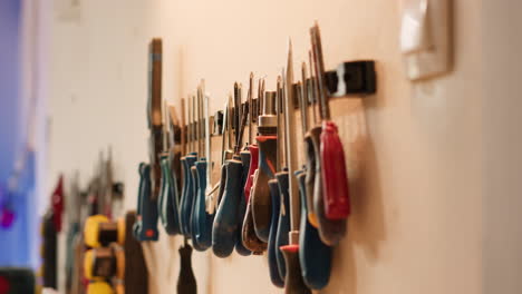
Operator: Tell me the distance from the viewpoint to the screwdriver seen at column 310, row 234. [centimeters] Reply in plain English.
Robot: Looks like 108.5 centimeters.
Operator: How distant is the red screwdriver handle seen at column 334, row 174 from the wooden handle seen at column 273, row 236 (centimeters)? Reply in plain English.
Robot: Somewhere around 17.1 centimeters.
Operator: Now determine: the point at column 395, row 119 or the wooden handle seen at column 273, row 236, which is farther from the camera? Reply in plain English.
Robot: Looks like the wooden handle seen at column 273, row 236.
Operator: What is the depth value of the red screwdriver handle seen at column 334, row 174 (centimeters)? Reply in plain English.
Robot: The red screwdriver handle seen at column 334, row 174 sits about 103.6 centimeters away.
